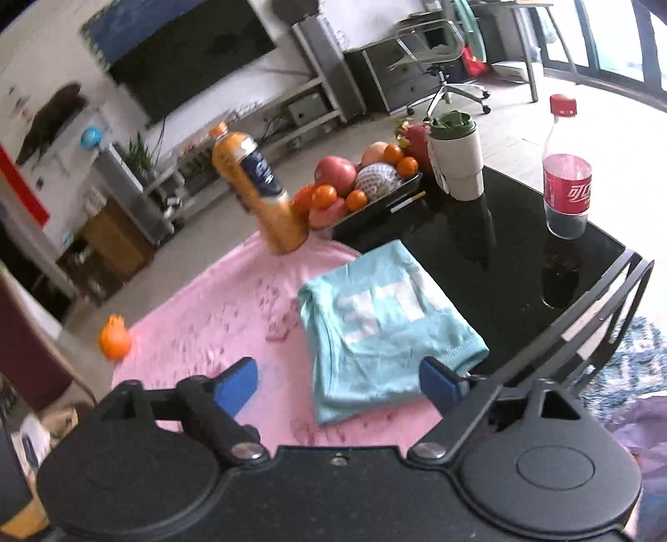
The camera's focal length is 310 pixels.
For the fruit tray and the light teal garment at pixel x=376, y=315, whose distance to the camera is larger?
The fruit tray.
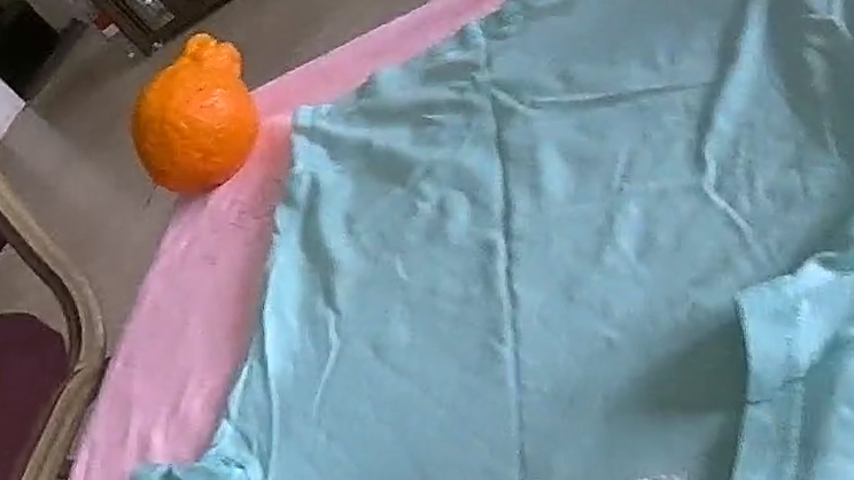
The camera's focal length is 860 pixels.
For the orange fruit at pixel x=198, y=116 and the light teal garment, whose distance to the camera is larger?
The orange fruit.
